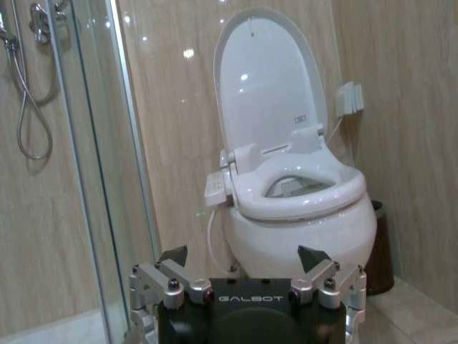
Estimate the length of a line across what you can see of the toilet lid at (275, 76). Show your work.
True size ≈ 39.3 cm
Opposite edges: (215, 89), (317, 68)
Size in the image = sqrt((317 - 215)^2 + (89 - 68)^2) = 104 px
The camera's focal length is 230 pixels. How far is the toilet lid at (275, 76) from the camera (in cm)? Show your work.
Depth = focal length * true size / size in the image = 230 * 39.3 / 104 = 86.9 cm
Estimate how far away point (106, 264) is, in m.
0.76
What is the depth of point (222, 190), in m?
0.70
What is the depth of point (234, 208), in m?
0.75
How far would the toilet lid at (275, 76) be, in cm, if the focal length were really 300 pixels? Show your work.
Depth = focal length * true size / size in the image = 300 * 39.3 / 104 = 113.4 cm
